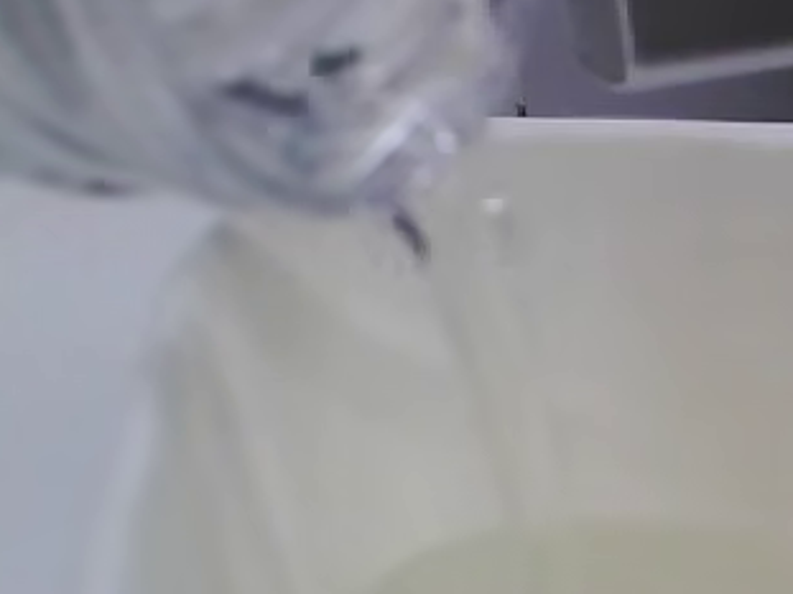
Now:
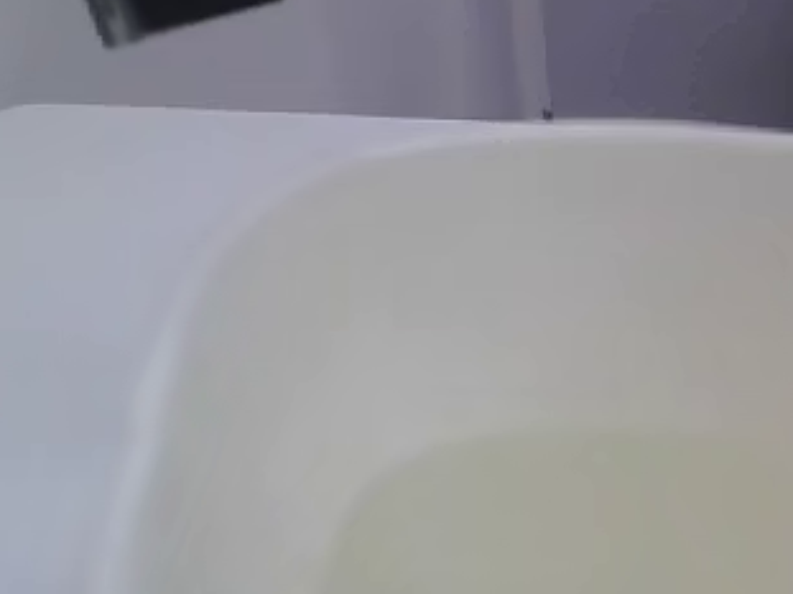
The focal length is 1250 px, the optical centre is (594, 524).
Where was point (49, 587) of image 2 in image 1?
out of view
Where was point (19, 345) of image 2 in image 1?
out of view
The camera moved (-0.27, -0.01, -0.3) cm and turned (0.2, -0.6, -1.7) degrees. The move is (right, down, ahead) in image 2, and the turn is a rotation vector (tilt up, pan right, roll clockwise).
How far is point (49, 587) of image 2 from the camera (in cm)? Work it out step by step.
Match in image 1: out of view, so can't triangulate
Depth by eye ≈ 40.0 cm
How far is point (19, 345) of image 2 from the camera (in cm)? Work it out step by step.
Match in image 1: out of view, so can't triangulate
Depth by eye ≈ 51.5 cm
